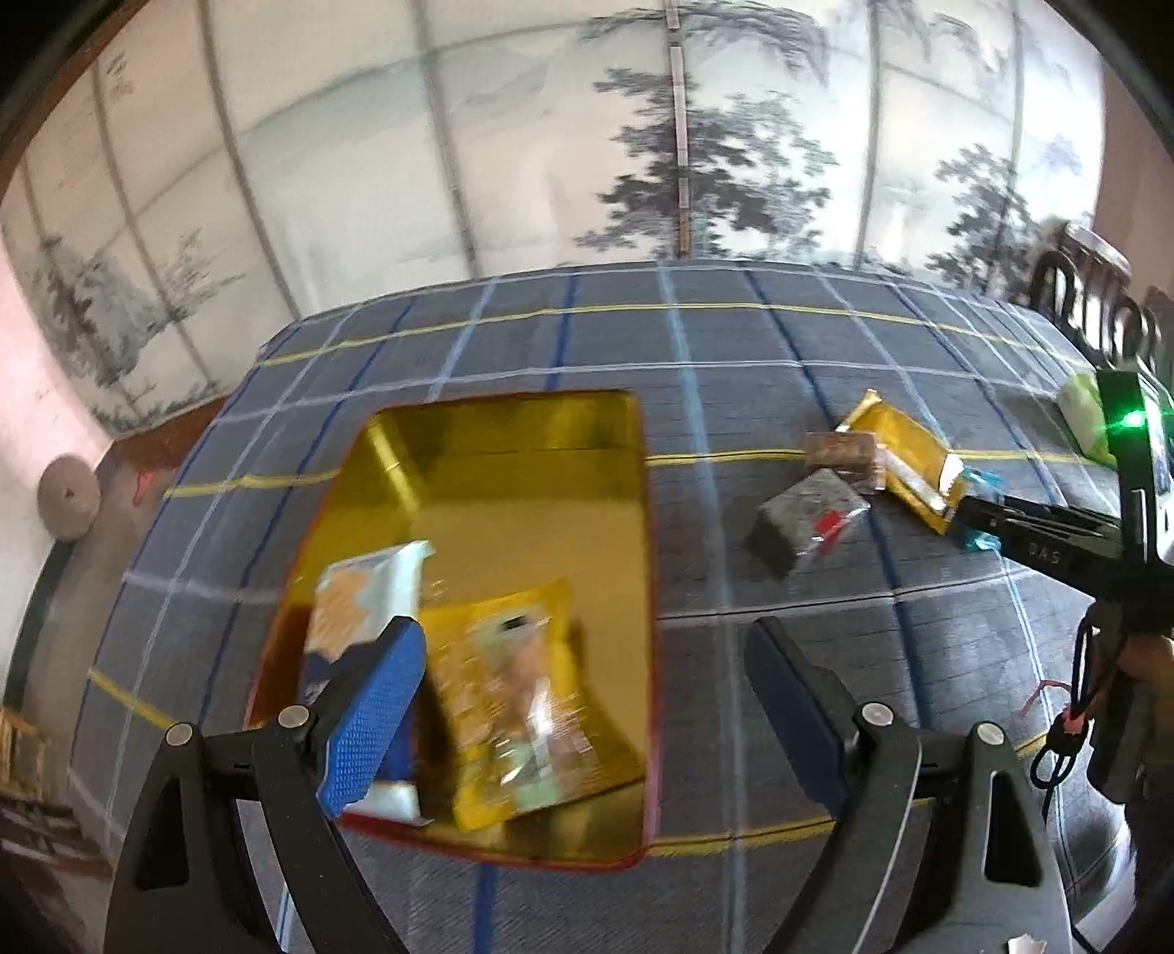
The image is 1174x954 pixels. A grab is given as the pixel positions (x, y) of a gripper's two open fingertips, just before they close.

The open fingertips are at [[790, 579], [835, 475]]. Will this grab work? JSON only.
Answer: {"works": false, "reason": "finger_hits_object"}

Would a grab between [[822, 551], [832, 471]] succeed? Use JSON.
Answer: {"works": false, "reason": "too_narrow"}

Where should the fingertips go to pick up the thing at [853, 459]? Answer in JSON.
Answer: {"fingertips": [[781, 484], [873, 533]]}

